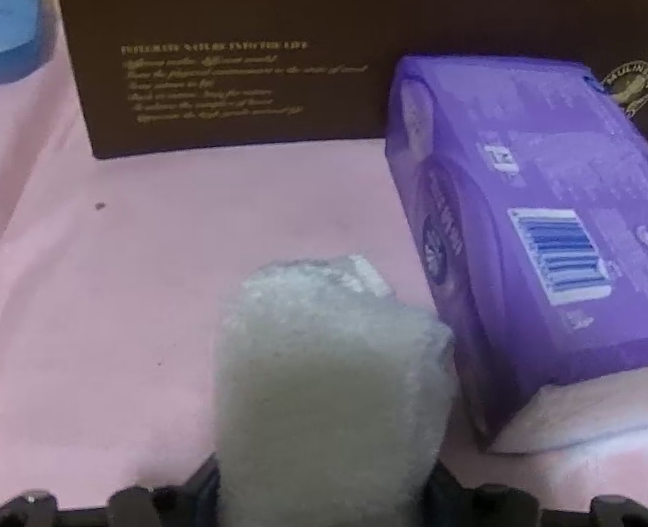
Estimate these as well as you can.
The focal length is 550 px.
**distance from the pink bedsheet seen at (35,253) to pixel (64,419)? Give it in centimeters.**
8.1 cm

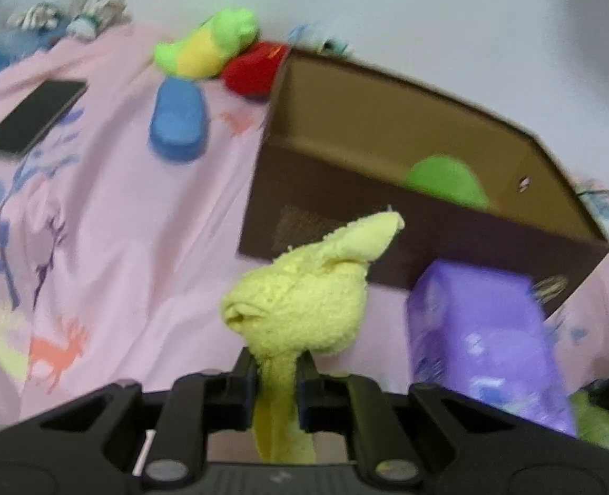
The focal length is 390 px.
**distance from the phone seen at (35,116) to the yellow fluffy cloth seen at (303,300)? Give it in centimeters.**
44.6 cm

